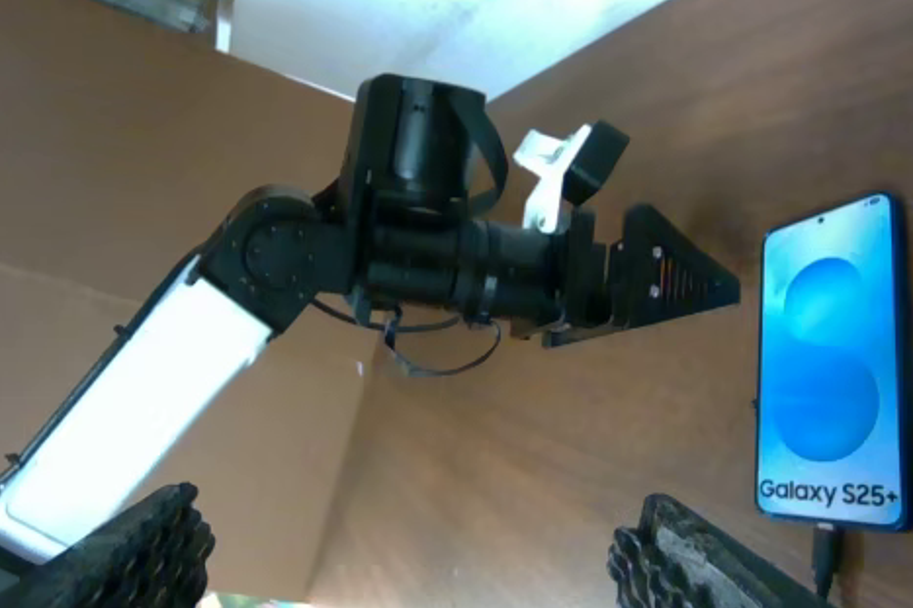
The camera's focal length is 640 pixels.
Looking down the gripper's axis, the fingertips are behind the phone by 181 mm.
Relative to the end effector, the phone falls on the right.
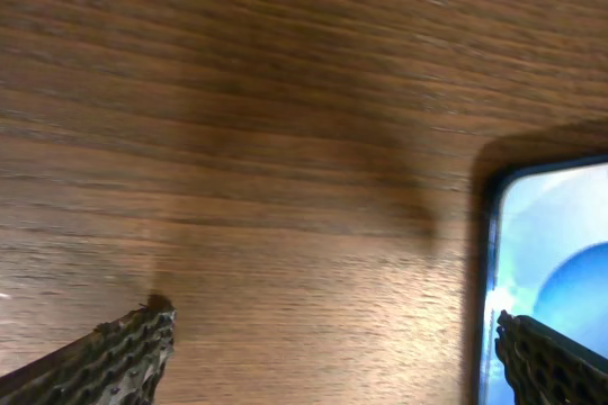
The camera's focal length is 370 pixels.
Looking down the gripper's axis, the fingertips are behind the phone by 26 mm.
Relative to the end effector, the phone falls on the right.
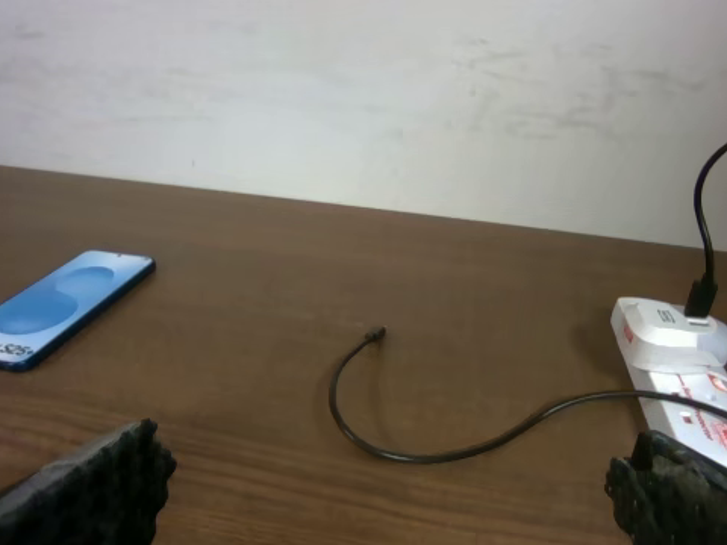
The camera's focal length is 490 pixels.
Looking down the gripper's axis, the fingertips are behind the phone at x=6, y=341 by 224 mm.
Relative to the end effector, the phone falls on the left.
